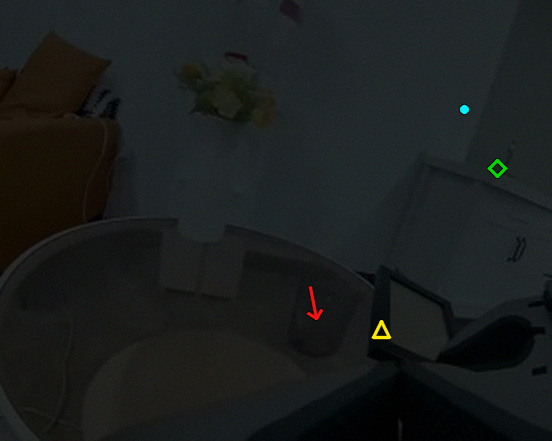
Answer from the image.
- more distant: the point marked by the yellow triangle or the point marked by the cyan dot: the point marked by the cyan dot
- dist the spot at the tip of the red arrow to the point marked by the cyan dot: 129 cm
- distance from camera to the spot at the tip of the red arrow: 68 cm
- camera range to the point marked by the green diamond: 141 cm
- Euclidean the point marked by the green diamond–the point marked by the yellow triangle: 171 cm
